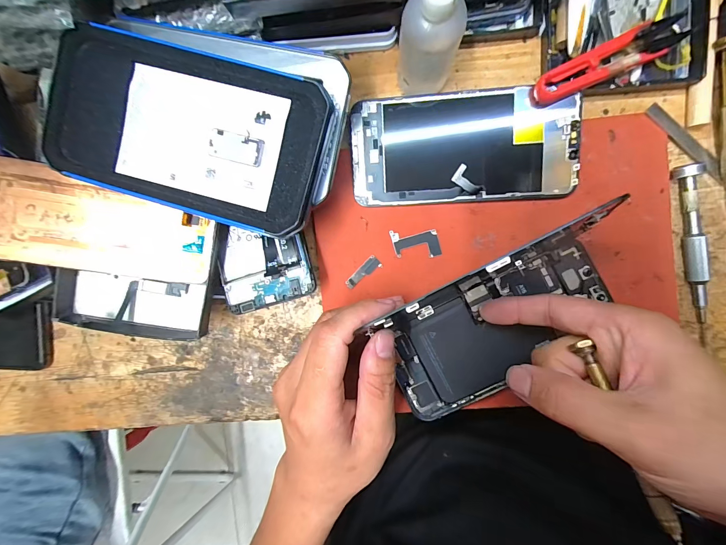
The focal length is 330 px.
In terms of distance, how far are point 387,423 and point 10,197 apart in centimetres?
27.8

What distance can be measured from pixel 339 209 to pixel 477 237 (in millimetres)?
105

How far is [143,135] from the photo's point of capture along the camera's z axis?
0.654 ft

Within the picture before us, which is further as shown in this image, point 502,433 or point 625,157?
point 502,433

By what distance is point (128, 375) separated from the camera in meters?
0.274

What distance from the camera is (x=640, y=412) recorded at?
0.143 metres

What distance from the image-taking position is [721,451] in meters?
0.130

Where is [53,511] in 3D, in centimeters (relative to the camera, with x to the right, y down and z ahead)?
(-48.3, 37.2, 50.9)

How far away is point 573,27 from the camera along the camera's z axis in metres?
0.206

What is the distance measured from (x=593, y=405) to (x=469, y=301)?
101mm

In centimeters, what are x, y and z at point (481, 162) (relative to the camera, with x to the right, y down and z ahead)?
(8.4, -7.8, 23.3)

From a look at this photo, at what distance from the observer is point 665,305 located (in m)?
0.234

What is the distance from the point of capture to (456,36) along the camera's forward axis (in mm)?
188

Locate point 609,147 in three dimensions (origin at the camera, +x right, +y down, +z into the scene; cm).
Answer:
(17.6, -8.9, 23.3)

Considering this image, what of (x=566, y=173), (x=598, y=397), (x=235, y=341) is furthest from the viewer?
(x=235, y=341)

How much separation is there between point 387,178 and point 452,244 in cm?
7.0

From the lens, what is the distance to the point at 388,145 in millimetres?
238

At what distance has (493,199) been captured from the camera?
23.9 cm

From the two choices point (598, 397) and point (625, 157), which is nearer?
point (598, 397)

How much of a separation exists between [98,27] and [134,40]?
0.073 ft

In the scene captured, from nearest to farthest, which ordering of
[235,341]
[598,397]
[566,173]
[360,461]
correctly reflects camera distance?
[598,397], [360,461], [566,173], [235,341]

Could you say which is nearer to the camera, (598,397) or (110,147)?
(598,397)

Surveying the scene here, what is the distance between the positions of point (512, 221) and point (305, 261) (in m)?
0.153
